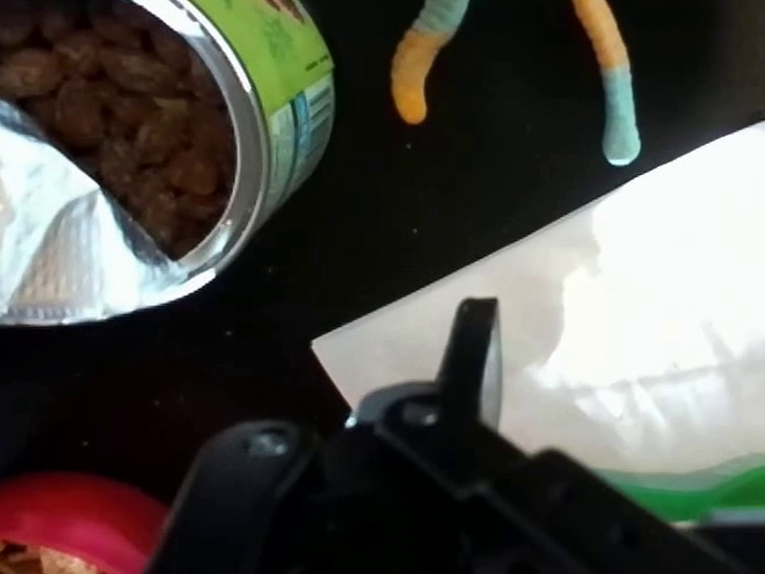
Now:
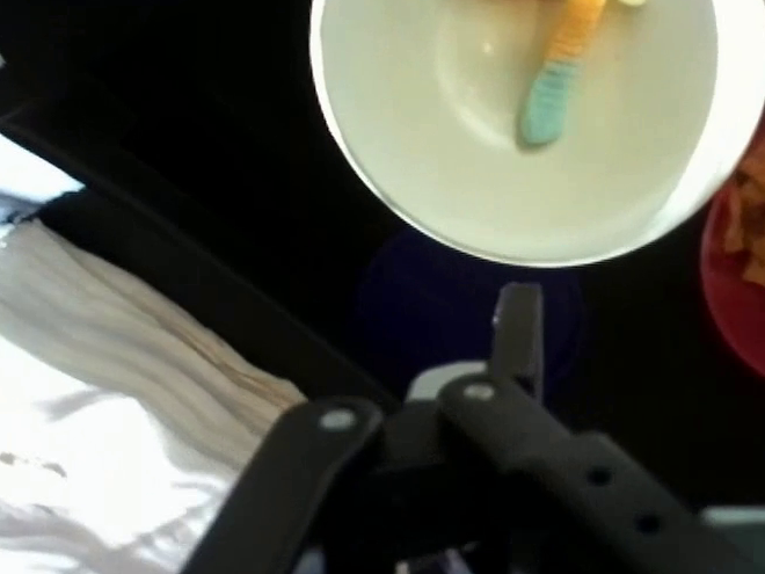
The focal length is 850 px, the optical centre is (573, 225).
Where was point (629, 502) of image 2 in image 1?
on the gripper
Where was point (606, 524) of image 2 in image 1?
on the gripper
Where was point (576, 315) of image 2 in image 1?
out of view
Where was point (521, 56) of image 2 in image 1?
out of view
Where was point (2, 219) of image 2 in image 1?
out of view
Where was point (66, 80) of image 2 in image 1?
out of view
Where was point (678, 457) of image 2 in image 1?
out of view
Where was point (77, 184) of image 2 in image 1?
out of view
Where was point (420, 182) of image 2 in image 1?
out of view
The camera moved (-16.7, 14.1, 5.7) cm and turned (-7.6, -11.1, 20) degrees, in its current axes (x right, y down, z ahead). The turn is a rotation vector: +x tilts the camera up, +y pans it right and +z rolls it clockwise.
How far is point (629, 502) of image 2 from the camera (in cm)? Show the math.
In image 1: it moves with the camera, so can't triangulate
Depth ≈ 9.0 cm
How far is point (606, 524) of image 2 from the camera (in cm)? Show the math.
In image 1: it moves with the camera, so can't triangulate
Depth ≈ 8.6 cm
